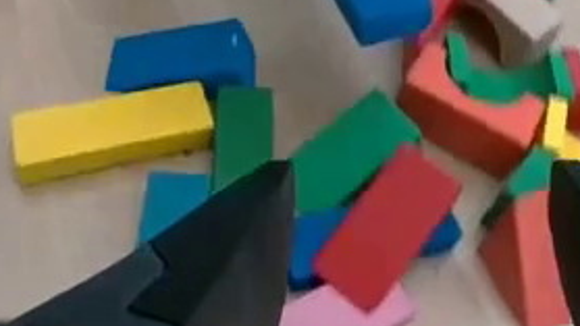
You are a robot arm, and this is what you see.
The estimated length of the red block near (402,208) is 5.9 cm.
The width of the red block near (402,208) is 2.8 cm.
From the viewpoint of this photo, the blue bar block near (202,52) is 29.5 cm away.
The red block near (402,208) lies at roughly 25.5 cm from the camera.
